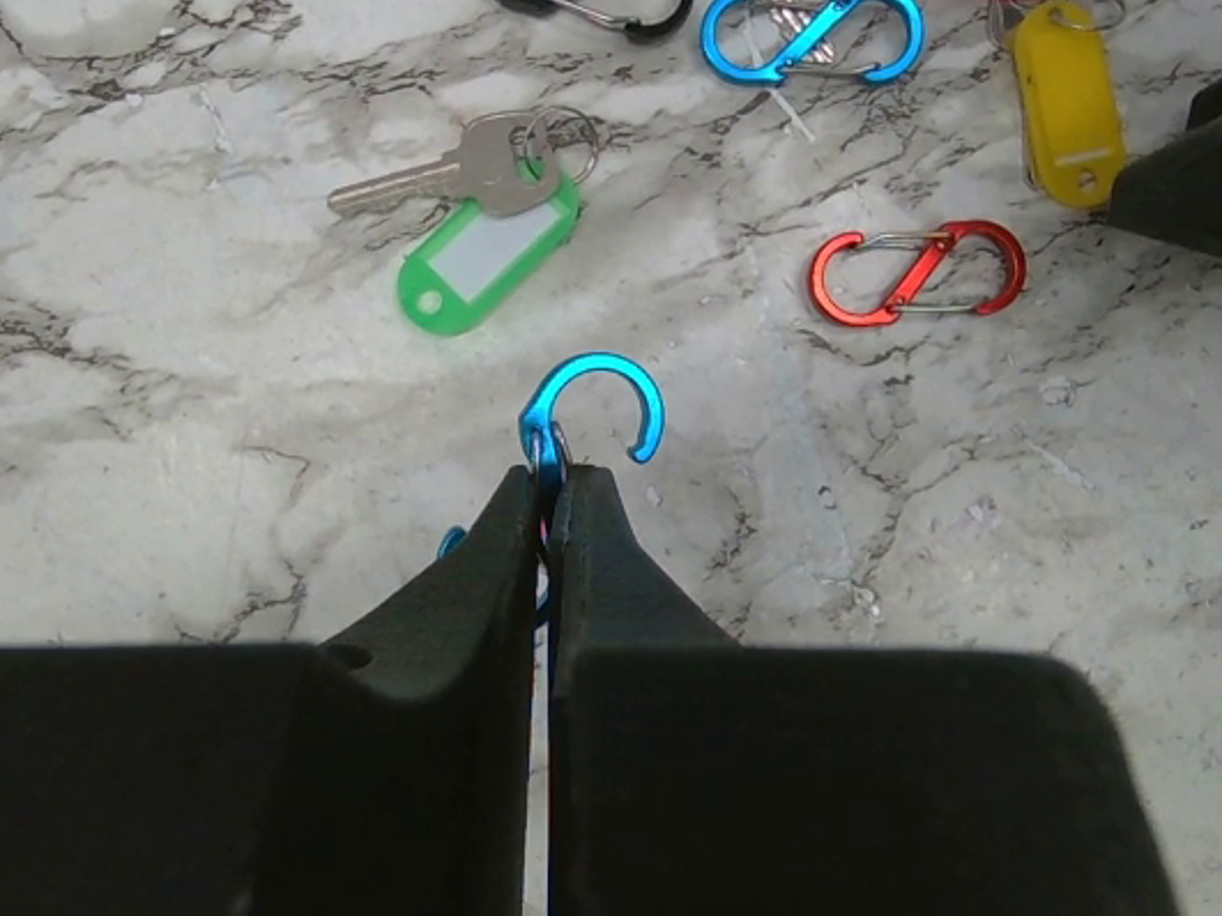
Q1. Name the side of the green key tag at pixel <477, 258> where the blue S-shaped metal carabiner clip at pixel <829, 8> is, right or left.
A1. Right

Q2. If this photo were flipped left to right, which half would the blue S-shaped metal carabiner clip appear in, right or left?
A2. Left

Q3. With y measured downward from the top of the image, whose center has the lower y number, the green key tag at pixel <477, 258> or the blue S-shaped metal carabiner clip?
A3. The blue S-shaped metal carabiner clip

Q4. If the camera image were flipped horizontally, on which side of the yellow-tagged key at pixel <1075, 127> would the green key tag at pixel <477, 258> appear, left or right?
A4. Right

